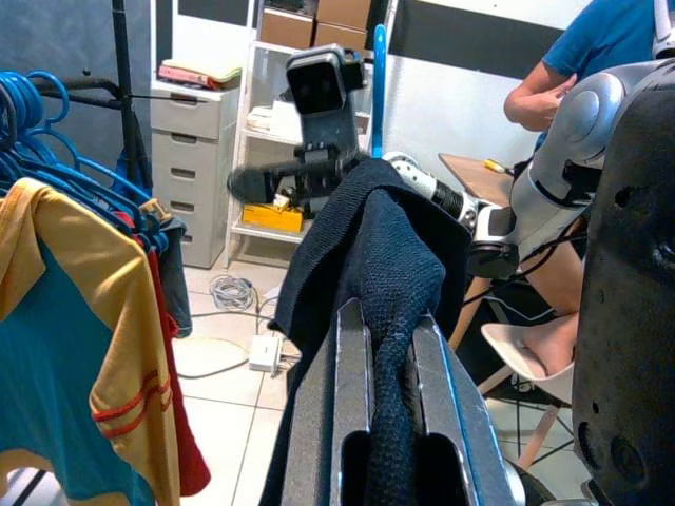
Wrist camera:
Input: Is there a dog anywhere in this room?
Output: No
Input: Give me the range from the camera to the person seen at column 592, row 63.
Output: approximately 112.0 cm
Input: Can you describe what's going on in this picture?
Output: A robot gripper holds a dark knit garment in front of another robot arm, with clothes on blue hangers to the left, shelves and drawers behind, and a person in a blue shirt at the right.
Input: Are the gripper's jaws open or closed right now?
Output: Closed on dark fabric
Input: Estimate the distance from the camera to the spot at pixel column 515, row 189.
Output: approximately 41.5 cm
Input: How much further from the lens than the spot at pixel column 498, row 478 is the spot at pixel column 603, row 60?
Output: approximately 103.5 cm
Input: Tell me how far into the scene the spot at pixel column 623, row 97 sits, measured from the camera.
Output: approximately 28.4 cm
